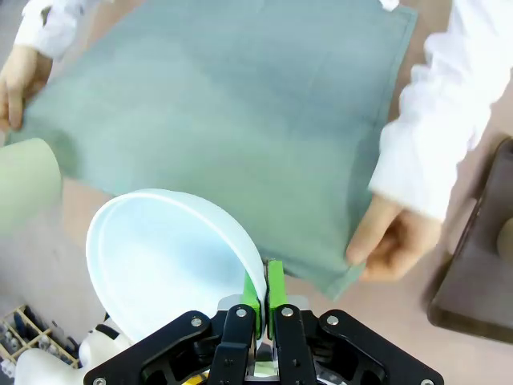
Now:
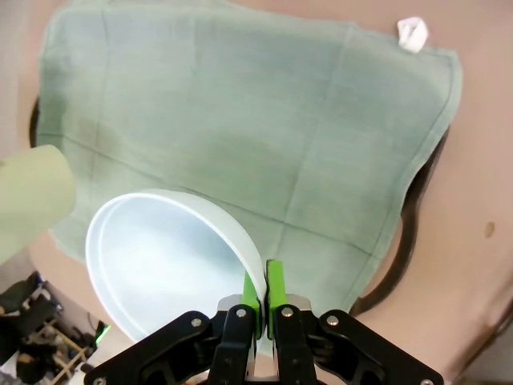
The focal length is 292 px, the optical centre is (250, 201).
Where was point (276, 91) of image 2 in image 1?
[296, 77]
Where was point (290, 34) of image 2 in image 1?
[305, 44]
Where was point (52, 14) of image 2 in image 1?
[125, 16]
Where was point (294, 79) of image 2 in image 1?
[306, 71]
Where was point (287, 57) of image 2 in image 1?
[303, 57]
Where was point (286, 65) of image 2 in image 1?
[302, 62]
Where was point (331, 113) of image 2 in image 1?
[328, 90]
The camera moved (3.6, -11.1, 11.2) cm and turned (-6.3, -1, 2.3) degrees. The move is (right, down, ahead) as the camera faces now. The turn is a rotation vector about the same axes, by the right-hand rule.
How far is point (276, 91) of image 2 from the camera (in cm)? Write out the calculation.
In image 1: (296, 77)
Lens distortion: too large to triangulate
Depth by eye ≈ 21.1 cm
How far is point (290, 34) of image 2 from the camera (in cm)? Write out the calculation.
In image 1: (305, 44)
Lens distortion: too large to triangulate
Depth by eye ≈ 18.3 cm
